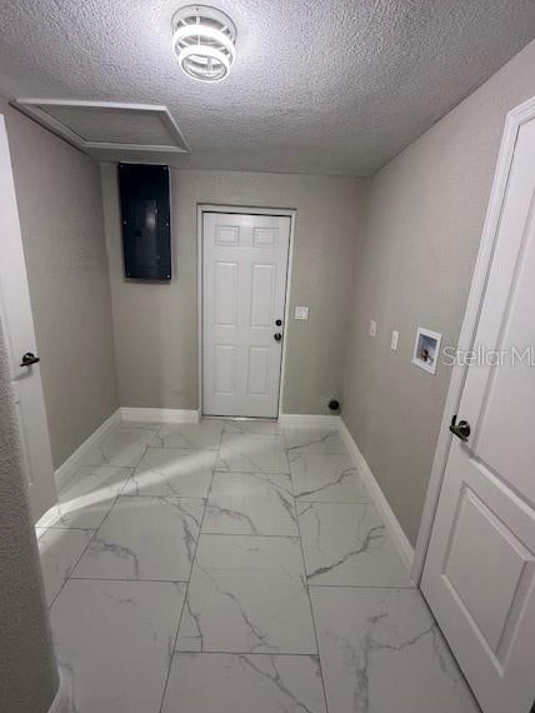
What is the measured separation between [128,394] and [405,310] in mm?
2617

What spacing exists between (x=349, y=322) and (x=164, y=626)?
8.25 feet

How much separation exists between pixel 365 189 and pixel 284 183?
0.70m

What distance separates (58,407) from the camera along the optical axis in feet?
6.94

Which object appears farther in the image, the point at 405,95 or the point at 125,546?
the point at 125,546

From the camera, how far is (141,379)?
3036 millimetres

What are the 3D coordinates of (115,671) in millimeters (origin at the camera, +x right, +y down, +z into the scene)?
(-583, 1202, 1172)

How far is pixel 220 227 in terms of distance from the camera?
2777 mm

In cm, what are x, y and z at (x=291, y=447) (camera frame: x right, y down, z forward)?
(22, 82, 282)

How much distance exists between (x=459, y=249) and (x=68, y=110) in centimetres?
214

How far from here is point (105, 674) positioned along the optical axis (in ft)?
3.81

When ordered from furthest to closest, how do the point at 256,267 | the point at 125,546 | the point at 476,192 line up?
the point at 256,267, the point at 125,546, the point at 476,192

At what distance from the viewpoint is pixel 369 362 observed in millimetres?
2420

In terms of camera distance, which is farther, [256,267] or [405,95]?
[256,267]

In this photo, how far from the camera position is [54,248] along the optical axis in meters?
2.01

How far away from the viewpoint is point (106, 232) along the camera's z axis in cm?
265

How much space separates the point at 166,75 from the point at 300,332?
2039 mm

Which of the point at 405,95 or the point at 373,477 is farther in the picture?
the point at 373,477

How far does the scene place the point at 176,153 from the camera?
2234 mm

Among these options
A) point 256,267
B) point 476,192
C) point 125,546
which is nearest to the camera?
point 476,192

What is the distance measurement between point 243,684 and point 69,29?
249cm

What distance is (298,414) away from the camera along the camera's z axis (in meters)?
3.16

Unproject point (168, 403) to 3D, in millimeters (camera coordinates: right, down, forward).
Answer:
(-1015, 473, 3112)
